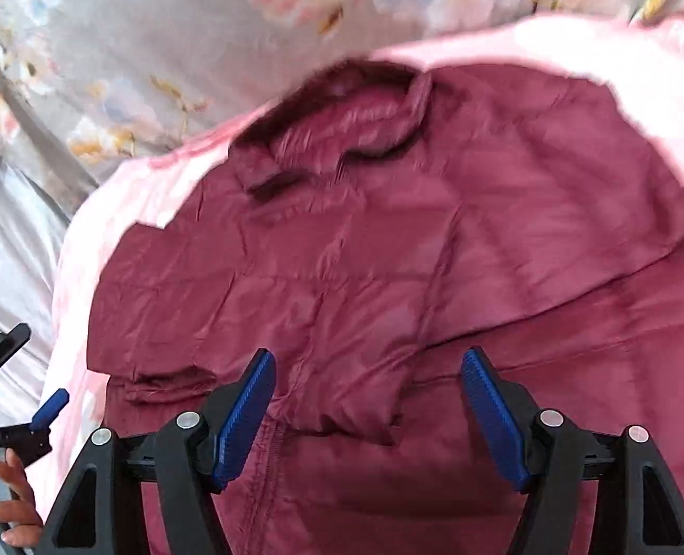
> how far away is pixel (309, 431) from the camera in this shot
(1) 0.163m
(2) 0.094m
1
> What's the camera's distance to pixel (231, 460)?
(1) 0.143m
(2) 0.071m
(3) 0.035m
(4) 0.017m
2
> I need the actual distance from pixel (309, 431) to pixel (213, 223), not the on-screen one.
(1) 0.453m
(2) 0.256m
2
> Depth ordering question: pixel (494, 502) in front of pixel (492, 4) relative to the camera?
(1) No
(2) Yes
2
> Say the depth of pixel (526, 248).
(1) 0.141m
(2) 0.219m
(3) 0.341m
(4) 0.091m
1
